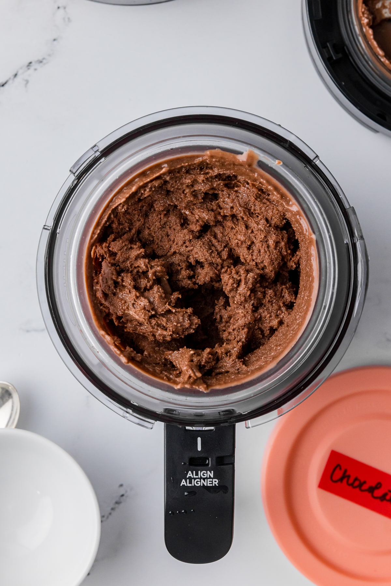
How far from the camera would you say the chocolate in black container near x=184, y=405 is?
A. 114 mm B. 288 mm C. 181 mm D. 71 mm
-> B
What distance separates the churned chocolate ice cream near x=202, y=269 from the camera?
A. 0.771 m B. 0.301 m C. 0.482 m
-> B
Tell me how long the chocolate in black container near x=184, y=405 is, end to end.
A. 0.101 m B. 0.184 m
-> B
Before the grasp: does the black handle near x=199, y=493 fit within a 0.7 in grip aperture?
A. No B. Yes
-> A
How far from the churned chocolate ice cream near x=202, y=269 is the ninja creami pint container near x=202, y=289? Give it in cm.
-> 1.1 cm.
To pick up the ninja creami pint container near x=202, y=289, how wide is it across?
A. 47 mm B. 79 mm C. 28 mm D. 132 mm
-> D
